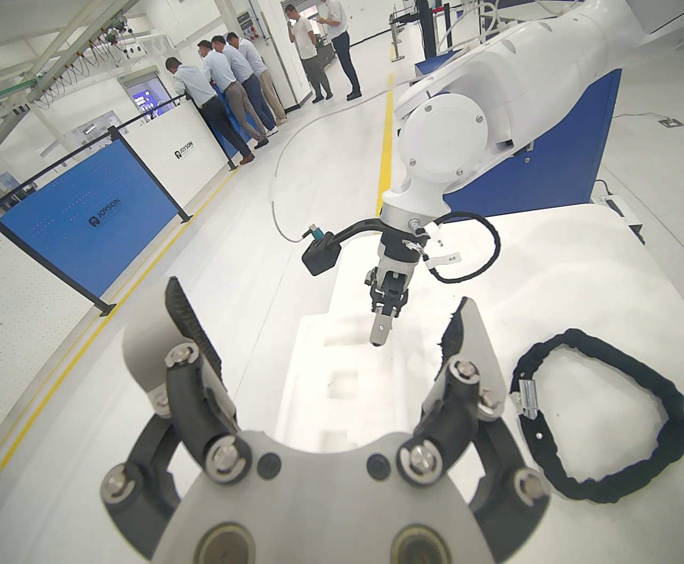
Which is at a greater distance from the camera, the spot at pixel (543, 186) or the blue barrier at (86, 212)?
=> the blue barrier at (86, 212)
The blue cabinet at (583, 150) vs the spot at pixel (157, 28): is the first one nearer the camera?
=> yes
Depth estimate for the spot at pixel (389, 123), please. Give it in cm. Roughly is fine.
=> approximately 290 centimetres
Is distance camera to the spot at pixel (395, 95) smaller than 200 centimetres?
=> no
Estimate depth: the spot at pixel (92, 276). Give it in cm. Roughly is fine.
=> approximately 221 centimetres
Identify whichever of the spot at pixel (75, 398) and the spot at pixel (536, 182) lies farther from the camera.
=> the spot at pixel (75, 398)
